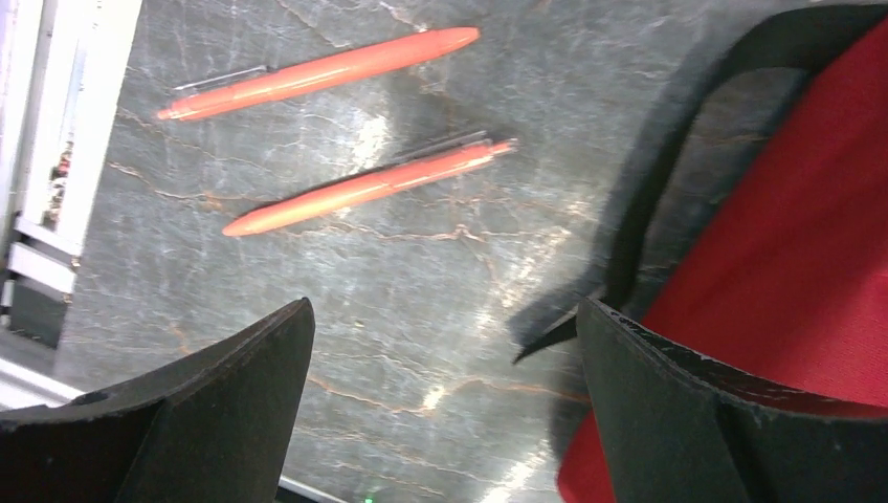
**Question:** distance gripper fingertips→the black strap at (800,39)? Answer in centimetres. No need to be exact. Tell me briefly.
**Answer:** About 17 centimetres straight-line.

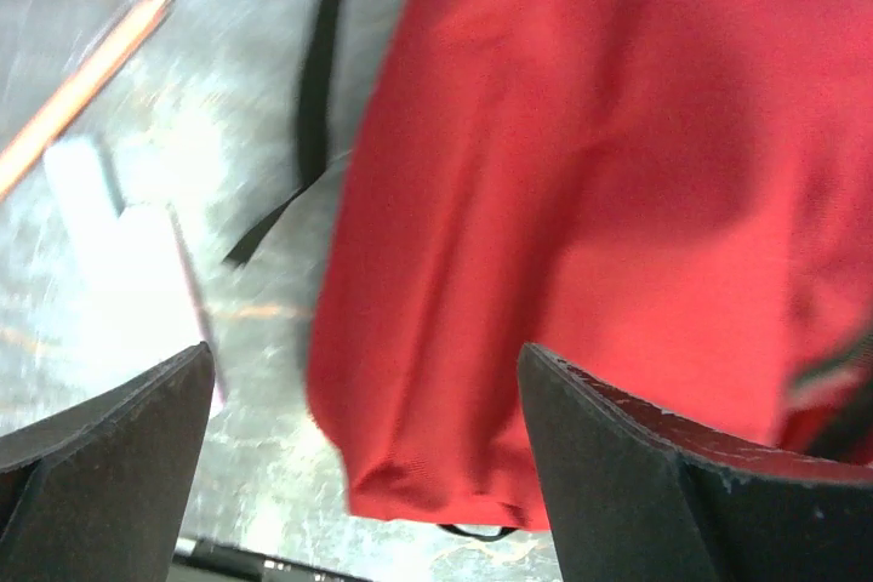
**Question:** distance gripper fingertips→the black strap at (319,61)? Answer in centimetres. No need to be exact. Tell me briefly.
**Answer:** About 18 centimetres straight-line.

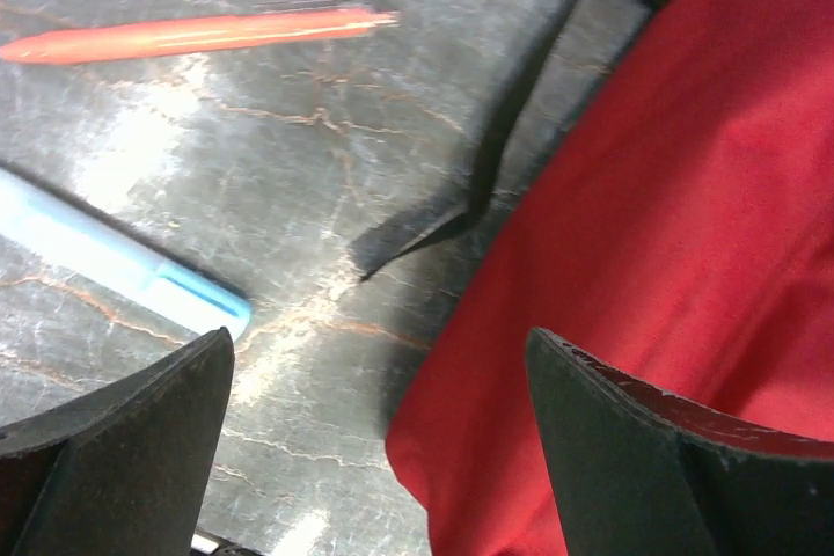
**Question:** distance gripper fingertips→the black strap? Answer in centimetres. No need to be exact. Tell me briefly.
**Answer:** About 12 centimetres straight-line.

